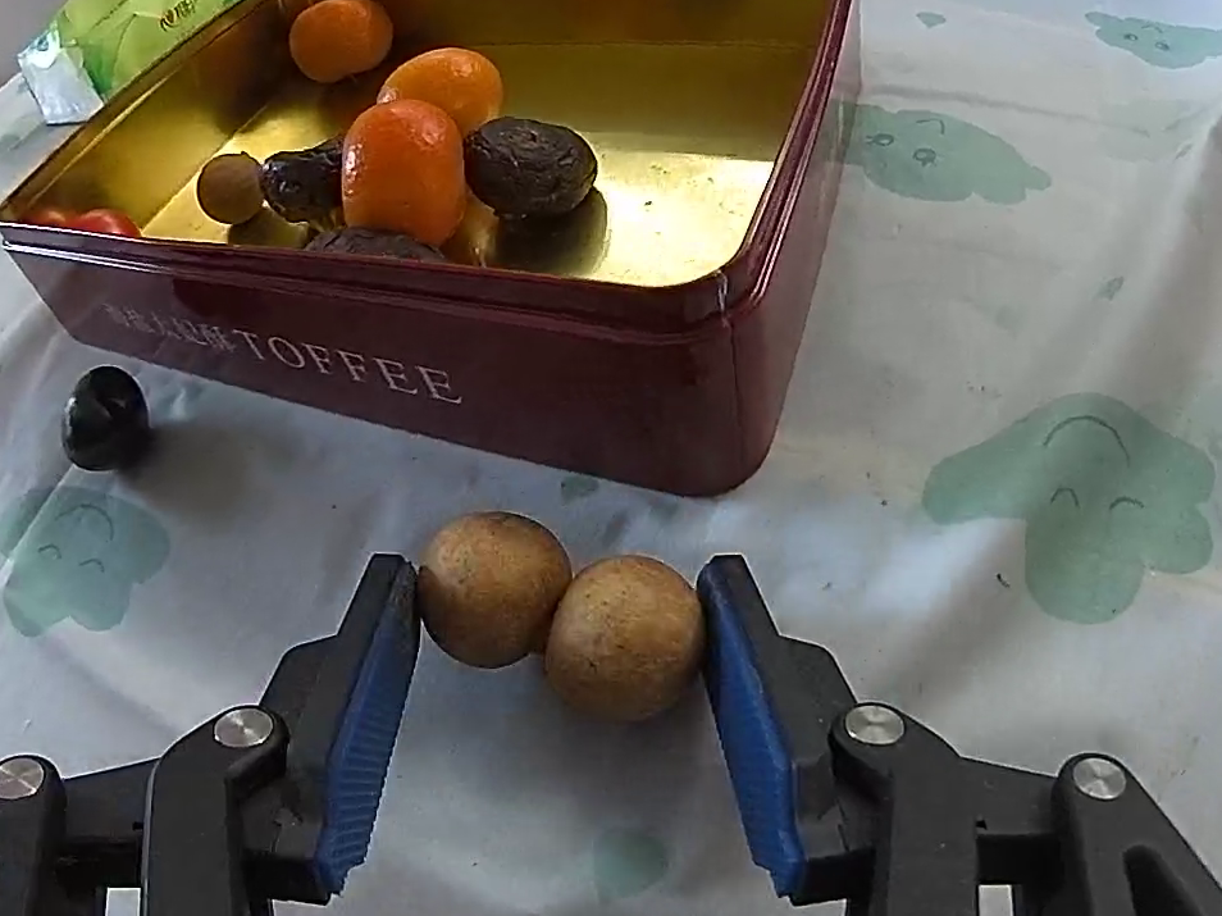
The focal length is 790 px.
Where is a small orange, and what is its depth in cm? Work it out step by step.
Pixel: (401, 154)
Edges: (343, 168), (463, 176)
Span in pixels = sqrt((463 - 343)**2 + (176 - 168)**2) = 120 px
True span ~ 3.0 cm
Depth = focal length * true span / span in pixels = 790 * 3.0 / 120 = 19.8 cm
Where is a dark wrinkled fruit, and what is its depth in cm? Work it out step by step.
Pixel: (521, 165)
Edges: (465, 168), (597, 168)
Span in pixels = 597 - 465 = 132 px
True span ~ 3.4 cm
Depth = focal length * true span / span in pixels = 790 * 3.4 / 132 = 20.3 cm
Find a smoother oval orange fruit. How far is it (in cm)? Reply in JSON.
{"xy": [343, 33], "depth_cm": 27.9}
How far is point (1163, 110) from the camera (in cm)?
19.2
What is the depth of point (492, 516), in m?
0.120
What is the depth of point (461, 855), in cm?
10.8
